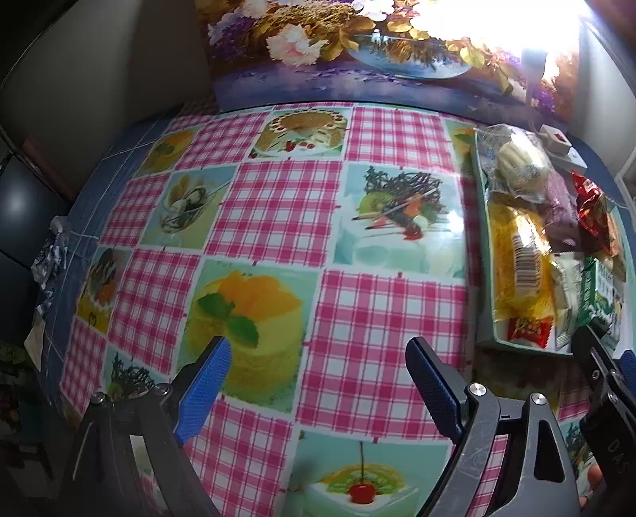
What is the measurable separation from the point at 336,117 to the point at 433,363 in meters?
0.309

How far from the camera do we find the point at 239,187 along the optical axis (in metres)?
0.253

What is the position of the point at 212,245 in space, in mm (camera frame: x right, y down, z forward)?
(-105, -28, 227)

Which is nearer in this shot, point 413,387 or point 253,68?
point 413,387

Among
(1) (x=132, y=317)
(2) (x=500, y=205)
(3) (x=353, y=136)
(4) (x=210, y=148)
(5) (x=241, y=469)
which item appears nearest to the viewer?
(5) (x=241, y=469)

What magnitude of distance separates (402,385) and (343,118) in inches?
12.16

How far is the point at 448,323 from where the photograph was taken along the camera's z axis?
16.6 centimetres

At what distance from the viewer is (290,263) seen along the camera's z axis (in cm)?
20.6

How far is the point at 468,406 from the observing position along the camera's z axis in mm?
61

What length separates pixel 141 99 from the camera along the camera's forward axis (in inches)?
15.58

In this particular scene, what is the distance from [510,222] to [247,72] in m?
0.398

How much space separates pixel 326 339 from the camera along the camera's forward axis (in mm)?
177

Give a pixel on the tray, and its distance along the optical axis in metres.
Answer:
(483, 247), 0.170 metres

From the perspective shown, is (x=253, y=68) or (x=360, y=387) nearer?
(x=360, y=387)

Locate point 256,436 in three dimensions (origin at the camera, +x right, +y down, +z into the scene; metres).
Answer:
(-0.047, 0.126, 0.154)

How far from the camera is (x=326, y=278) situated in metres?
0.196

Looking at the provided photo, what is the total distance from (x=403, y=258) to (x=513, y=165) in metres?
0.146

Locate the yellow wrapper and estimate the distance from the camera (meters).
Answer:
(517, 258), 0.134 meters

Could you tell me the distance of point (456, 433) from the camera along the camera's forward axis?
55 mm
